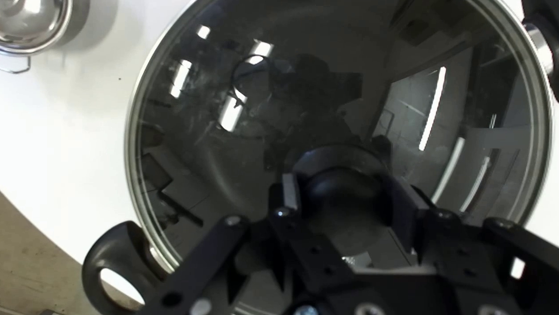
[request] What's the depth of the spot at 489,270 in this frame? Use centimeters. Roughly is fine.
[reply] The spot at 489,270 sits about 9 centimeters away.
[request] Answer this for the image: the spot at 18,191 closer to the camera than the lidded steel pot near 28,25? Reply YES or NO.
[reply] NO.
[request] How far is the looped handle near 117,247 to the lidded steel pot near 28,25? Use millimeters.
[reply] Best guess: 176 millimeters.
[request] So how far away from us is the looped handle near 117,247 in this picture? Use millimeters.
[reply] Its depth is about 235 millimeters.
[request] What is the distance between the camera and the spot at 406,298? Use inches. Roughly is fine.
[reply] The camera is 3 inches from the spot at 406,298.
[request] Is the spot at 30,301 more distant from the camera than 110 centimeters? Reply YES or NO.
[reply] YES.
